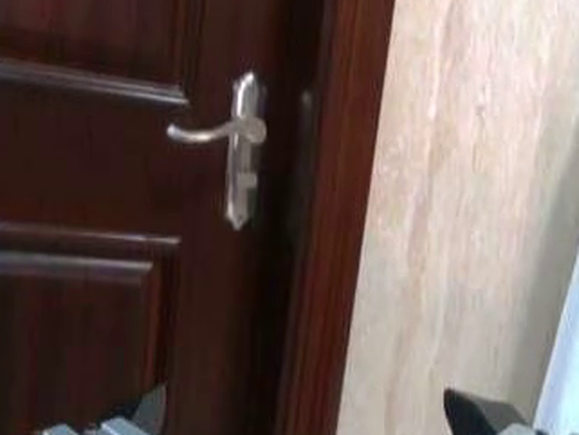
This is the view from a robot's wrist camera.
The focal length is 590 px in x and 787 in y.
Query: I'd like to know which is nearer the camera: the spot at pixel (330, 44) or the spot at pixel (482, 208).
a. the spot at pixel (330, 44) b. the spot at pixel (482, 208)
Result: a
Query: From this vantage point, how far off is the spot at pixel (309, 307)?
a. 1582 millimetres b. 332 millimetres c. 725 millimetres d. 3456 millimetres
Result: c
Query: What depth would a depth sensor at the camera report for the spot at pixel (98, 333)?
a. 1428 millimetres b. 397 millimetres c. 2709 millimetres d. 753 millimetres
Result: d
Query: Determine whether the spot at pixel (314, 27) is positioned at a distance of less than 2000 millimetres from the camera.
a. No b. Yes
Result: b
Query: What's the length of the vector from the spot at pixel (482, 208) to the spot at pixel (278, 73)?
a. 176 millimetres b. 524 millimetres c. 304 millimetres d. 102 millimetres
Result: c
